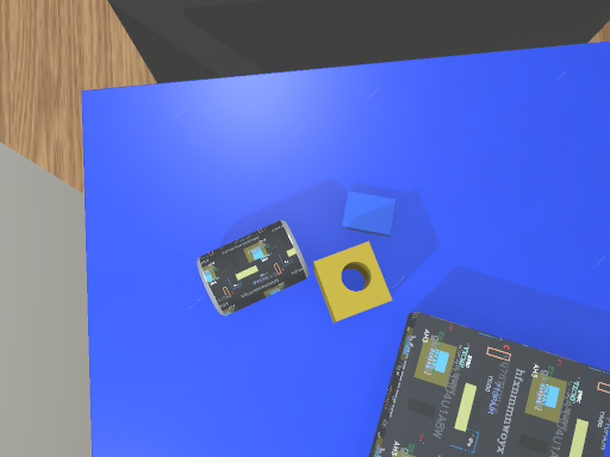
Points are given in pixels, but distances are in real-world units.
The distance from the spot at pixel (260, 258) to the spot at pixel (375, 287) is 12.8 centimetres.
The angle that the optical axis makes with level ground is 79°.
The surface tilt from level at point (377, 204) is 0°.
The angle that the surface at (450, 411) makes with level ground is 0°.
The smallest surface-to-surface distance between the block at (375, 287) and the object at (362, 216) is 2.2 centimetres.
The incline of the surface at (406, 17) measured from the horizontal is 90°.
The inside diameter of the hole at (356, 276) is 3.2 centimetres.
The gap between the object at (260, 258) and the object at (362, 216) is 6.0 centimetres.
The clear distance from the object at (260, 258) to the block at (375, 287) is 0.7 centimetres.
